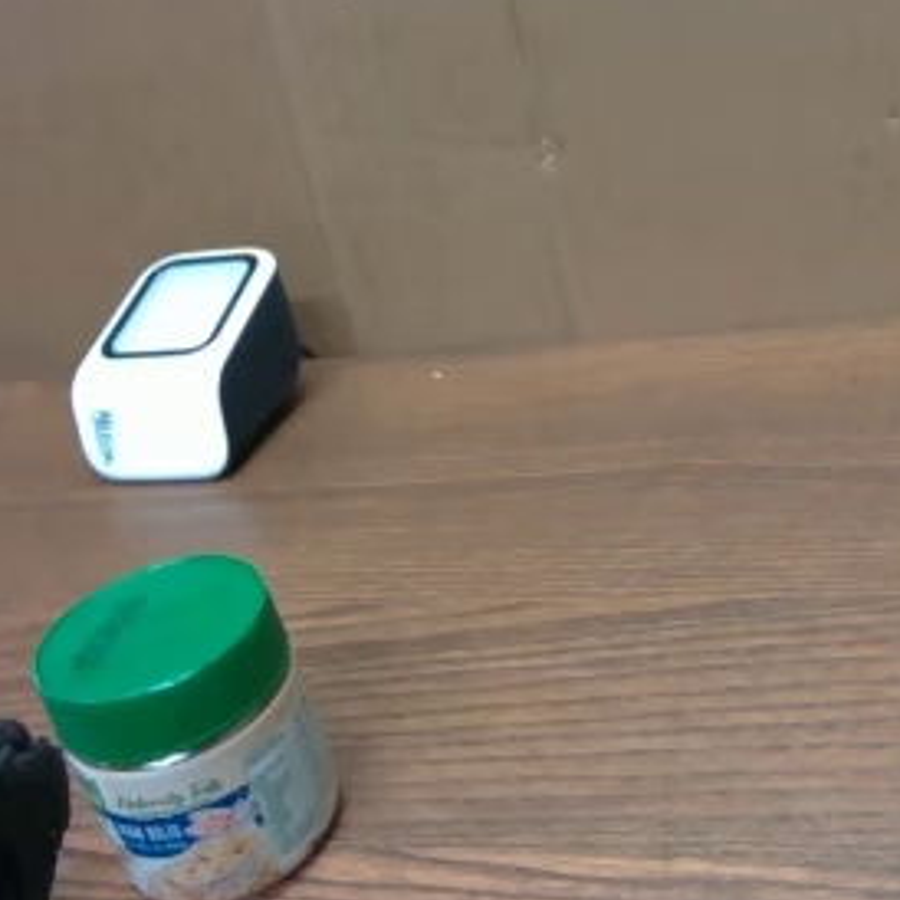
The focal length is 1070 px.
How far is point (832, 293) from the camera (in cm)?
61.8
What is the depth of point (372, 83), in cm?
61.3
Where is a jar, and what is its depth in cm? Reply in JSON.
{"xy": [172, 691], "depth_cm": 27.9}
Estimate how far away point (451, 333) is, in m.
0.677
